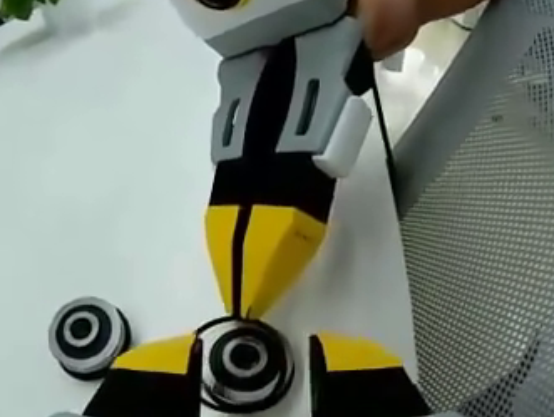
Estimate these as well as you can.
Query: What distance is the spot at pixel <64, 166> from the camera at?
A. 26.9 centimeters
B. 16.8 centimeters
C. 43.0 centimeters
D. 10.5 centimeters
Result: A
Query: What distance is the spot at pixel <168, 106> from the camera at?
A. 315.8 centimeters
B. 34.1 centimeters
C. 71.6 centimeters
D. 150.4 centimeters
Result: B
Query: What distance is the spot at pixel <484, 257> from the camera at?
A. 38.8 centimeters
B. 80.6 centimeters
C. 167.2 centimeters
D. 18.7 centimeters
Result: D
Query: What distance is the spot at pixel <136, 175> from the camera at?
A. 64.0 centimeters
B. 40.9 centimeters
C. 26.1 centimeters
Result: C
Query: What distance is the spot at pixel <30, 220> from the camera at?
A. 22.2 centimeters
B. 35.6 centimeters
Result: A
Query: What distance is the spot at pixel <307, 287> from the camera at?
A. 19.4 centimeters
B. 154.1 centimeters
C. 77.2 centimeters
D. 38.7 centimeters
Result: A
